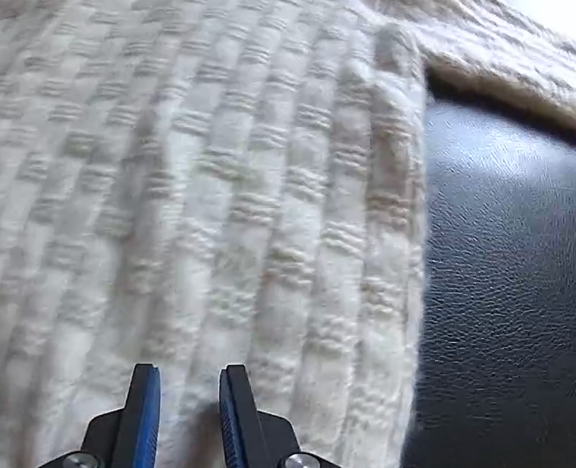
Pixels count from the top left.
<question>What depth would a depth sensor at the camera report for the point at (436, 242)?</question>
<answer>178 millimeters.</answer>
<question>How far does the camera sit from the point at (249, 89)?</question>
<answer>203 millimeters.</answer>
<question>Estimate the distance between the camera and the point at (506, 425).</question>
<answer>148 millimeters.</answer>
<question>Looking at this photo, what's the depth of the point at (543, 55)?</question>
<answer>254 millimeters.</answer>
<question>How far off is the point at (544, 456) from whoever took this picture?</question>
<answer>144 millimeters.</answer>
<question>What's the camera depth reading for the point at (2, 452)?</question>
<answer>107 millimeters.</answer>
<question>What depth would a depth sensor at the camera report for the point at (234, 163)?</question>
<answer>179 millimeters.</answer>
